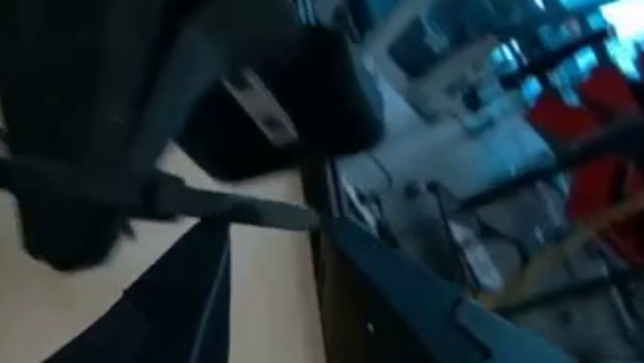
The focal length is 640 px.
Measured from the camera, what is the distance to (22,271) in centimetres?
22.5

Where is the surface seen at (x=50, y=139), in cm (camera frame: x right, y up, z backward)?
(-5.1, 0.8, -11.4)

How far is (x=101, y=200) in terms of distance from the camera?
112mm

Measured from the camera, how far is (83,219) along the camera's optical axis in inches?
4.38

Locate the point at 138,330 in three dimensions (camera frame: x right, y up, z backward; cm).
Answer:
(-1.9, -1.5, -6.5)

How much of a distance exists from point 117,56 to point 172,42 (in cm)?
1.3

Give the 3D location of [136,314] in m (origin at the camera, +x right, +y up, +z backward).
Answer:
(-0.020, -0.014, -0.068)

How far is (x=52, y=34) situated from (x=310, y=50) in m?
0.089

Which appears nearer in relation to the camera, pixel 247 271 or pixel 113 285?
pixel 113 285

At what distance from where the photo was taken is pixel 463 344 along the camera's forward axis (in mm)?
67

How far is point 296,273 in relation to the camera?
1.286ft

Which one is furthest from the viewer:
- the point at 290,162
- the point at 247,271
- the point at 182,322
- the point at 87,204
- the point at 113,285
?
the point at 247,271

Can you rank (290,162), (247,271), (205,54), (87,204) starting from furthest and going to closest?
(247,271) → (290,162) → (205,54) → (87,204)

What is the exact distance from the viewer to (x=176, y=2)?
0.424 ft

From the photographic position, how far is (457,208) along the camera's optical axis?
9.690ft

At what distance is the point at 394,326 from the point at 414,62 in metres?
1.881

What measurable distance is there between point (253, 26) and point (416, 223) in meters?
2.857

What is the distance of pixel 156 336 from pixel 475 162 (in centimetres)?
303.2

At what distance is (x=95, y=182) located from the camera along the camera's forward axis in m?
0.112

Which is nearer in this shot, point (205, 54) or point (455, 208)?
point (205, 54)

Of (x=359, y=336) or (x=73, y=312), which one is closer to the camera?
(x=359, y=336)

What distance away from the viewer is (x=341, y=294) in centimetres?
9.0

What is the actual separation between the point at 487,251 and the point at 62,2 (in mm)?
2839
